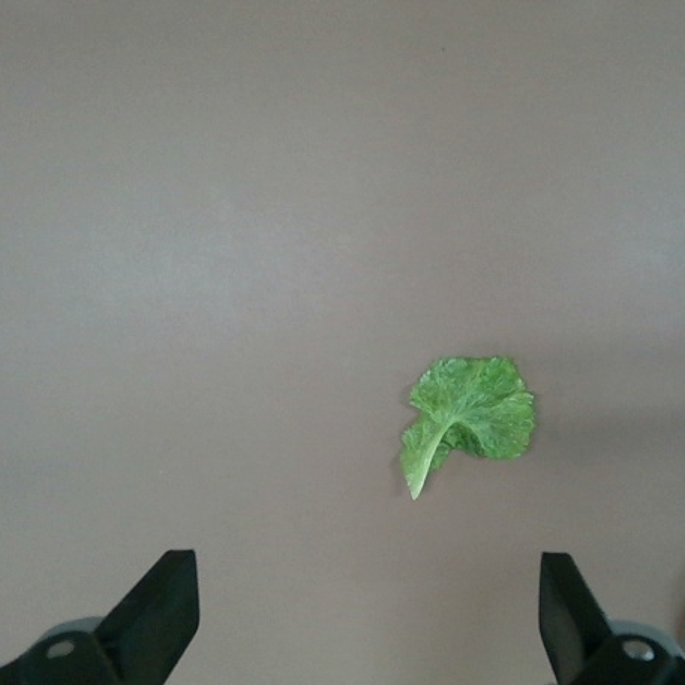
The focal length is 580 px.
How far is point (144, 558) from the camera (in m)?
0.638
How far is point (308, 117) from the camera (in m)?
0.591
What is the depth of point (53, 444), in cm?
62.4
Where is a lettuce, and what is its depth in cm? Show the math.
Location: (471, 415)
Opposite edges: (400, 440), (527, 388)
Apparent size = √((527 − 400)² + (440 − 388)²) = 137 px
Real size ≈ 14.5 cm
Distance from the camera = focal length × real size / apparent size = 580 × 14.5 / 137 = 61.4 cm
